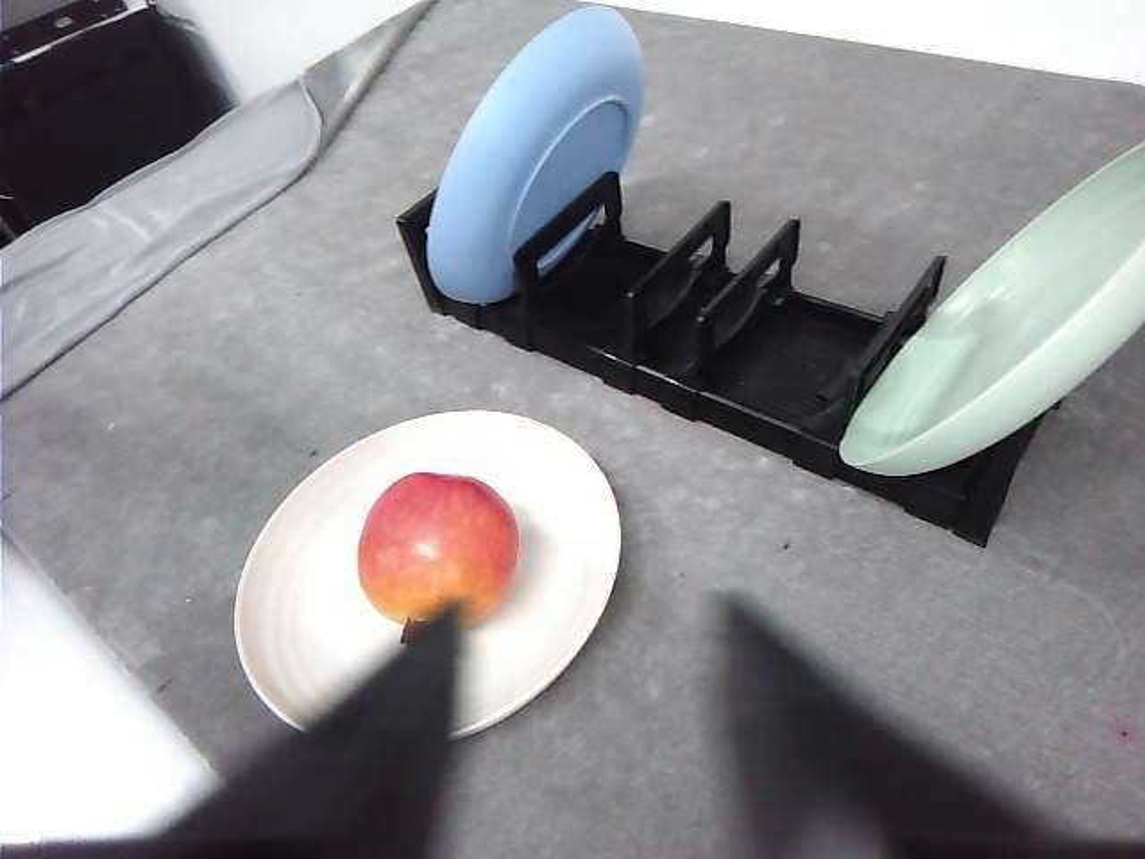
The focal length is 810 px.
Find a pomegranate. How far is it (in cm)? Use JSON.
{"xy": [439, 546], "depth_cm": 37.1}
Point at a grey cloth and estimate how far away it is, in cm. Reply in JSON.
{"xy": [163, 199], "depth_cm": 77.7}
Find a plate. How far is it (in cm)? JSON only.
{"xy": [557, 519], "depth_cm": 44.8}
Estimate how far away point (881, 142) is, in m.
0.651
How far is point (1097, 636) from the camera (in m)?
0.360
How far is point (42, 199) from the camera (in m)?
1.491
